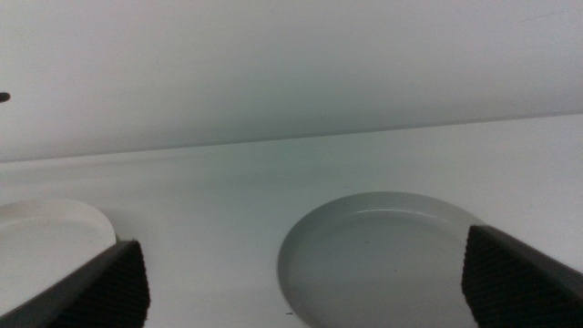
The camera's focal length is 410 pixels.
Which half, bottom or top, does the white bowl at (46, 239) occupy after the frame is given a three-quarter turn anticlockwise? top
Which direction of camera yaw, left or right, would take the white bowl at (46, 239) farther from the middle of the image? right
